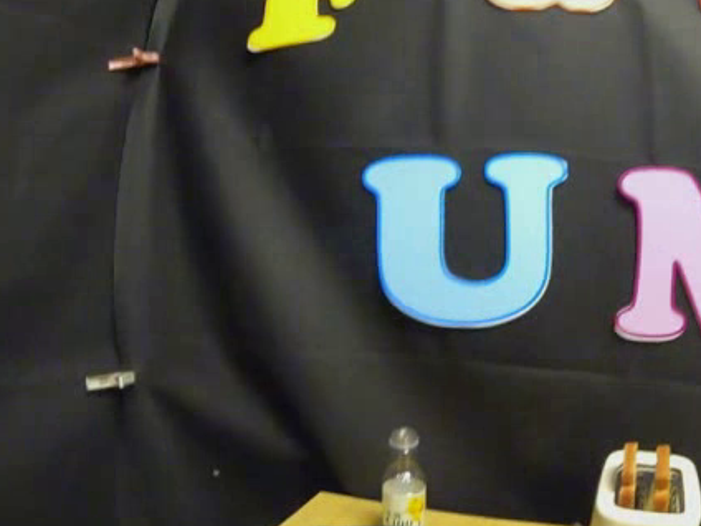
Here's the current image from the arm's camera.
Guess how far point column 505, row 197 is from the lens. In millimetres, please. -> 819
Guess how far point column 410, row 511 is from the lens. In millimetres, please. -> 676
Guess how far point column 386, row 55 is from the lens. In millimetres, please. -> 900
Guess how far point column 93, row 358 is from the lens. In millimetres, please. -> 916
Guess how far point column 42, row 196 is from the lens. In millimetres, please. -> 837
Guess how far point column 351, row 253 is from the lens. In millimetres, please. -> 905
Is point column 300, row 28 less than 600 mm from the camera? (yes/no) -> no
